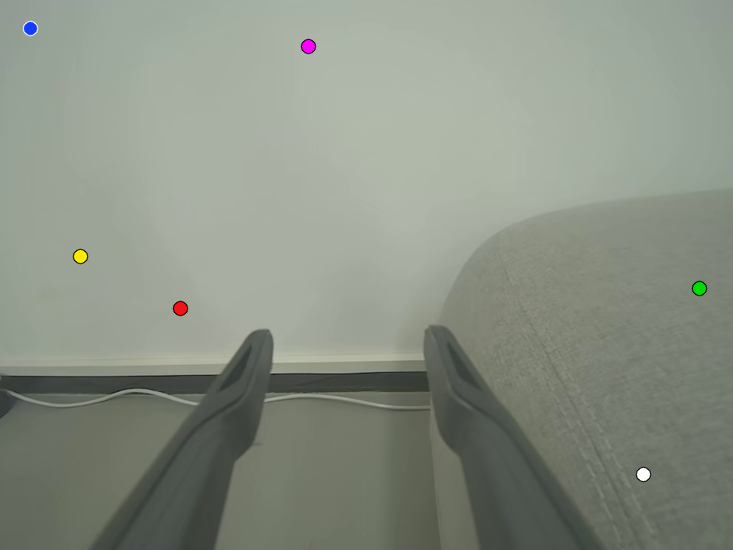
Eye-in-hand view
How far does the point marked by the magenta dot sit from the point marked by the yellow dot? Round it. 42 cm
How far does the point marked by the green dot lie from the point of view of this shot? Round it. 16 cm
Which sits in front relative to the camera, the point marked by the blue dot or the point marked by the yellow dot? The point marked by the blue dot
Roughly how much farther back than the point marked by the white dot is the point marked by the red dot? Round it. 43 cm
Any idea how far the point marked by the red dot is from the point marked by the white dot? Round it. 56 cm
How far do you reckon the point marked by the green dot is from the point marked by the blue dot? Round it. 59 cm
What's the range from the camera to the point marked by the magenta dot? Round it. 37 cm
